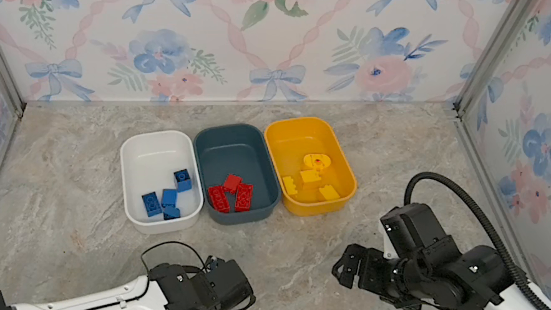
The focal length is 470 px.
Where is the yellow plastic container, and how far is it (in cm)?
(314, 173), 105.2 cm
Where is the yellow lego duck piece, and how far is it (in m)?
(314, 164), 1.070 m
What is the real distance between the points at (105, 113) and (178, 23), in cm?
31.3
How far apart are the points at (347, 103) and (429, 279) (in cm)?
73.7
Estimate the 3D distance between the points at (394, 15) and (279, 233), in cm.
56.2
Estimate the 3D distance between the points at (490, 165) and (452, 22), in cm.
37.2
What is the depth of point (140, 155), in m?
1.120
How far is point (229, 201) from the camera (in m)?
1.021
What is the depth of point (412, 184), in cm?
69.5
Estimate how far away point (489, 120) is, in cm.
119.1
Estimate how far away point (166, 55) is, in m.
1.156
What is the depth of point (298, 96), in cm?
126.2
